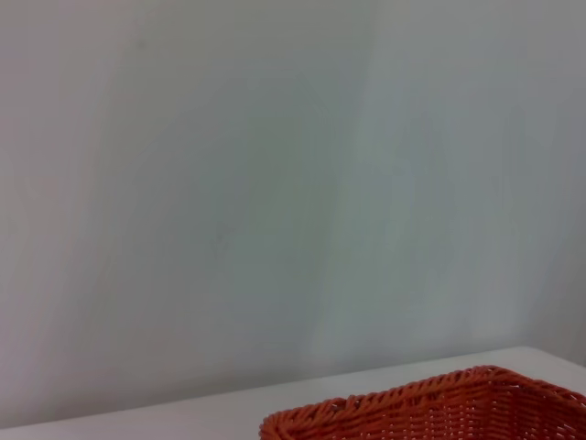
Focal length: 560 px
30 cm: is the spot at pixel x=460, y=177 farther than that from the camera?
yes
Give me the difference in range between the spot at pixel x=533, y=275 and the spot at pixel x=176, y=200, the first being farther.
35.8 cm
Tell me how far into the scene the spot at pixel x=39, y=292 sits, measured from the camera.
41.9 cm
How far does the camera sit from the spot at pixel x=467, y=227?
69.6 cm
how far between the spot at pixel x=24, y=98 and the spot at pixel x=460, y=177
47.3 cm
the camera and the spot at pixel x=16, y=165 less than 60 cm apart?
yes
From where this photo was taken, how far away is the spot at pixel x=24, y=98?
37.7 cm
